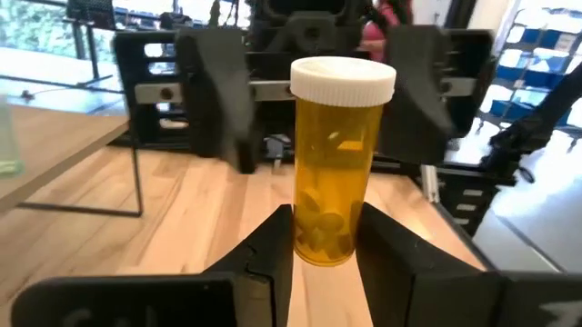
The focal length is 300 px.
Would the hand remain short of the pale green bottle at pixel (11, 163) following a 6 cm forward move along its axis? yes
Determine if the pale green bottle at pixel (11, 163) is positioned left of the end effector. yes
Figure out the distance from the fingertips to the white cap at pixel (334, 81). 6 cm
